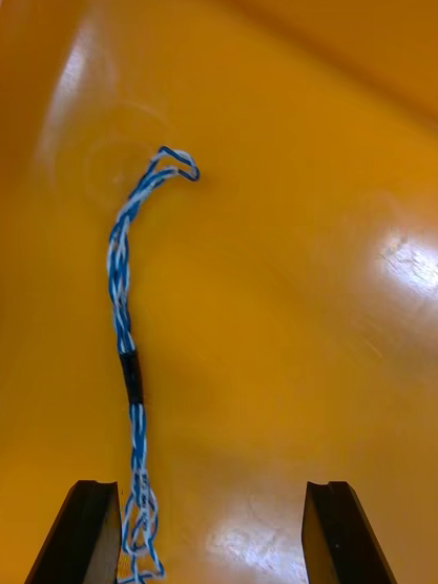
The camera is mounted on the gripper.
Is the distance from the camera to pixel column 225, row 30 greater than the distance to pixel column 244, row 396? Write 1 for yes and 0 for no.
0
Which object lies further away from the lens, pixel column 354, row 419 or pixel column 158, row 5?
pixel column 354, row 419
What's the z-distance of pixel column 21, row 215 from the camera in m?
0.125m
What's the camera depth reading for pixel column 148, row 403 in m?
0.142m
i need the depth for pixel column 259, row 250
In m, please.
0.131m
